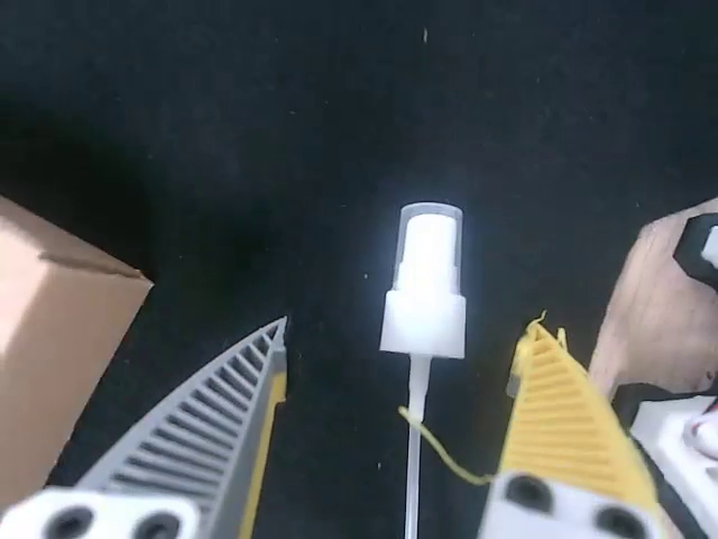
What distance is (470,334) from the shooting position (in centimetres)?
15.9

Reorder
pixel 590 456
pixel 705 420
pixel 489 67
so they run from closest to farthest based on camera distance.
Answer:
pixel 590 456, pixel 705 420, pixel 489 67

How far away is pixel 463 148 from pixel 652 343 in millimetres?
82

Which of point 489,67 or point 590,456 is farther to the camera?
point 489,67

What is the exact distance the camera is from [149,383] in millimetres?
167

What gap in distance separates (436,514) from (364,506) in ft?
0.071

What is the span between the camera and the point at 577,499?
0.075 metres

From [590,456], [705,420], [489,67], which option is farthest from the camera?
[489,67]

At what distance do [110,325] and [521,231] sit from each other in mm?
130

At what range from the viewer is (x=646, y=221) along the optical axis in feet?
0.520

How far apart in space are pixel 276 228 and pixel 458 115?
0.072 metres

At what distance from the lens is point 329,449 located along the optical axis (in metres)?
0.158

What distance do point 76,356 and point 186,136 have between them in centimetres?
8.2

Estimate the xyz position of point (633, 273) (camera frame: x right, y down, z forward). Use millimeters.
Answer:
(88, 3, 157)

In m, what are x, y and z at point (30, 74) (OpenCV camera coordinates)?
(-0.119, -0.071, 0.193)

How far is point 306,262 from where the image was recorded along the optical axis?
0.551 ft

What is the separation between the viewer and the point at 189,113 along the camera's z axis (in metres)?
0.182

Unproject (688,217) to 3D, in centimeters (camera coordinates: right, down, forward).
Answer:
(10.5, -1.4, 15.7)

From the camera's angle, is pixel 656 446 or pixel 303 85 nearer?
pixel 656 446

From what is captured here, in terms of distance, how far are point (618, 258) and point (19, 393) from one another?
0.169 metres

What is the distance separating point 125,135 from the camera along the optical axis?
0.601 ft

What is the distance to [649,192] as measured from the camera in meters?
0.160
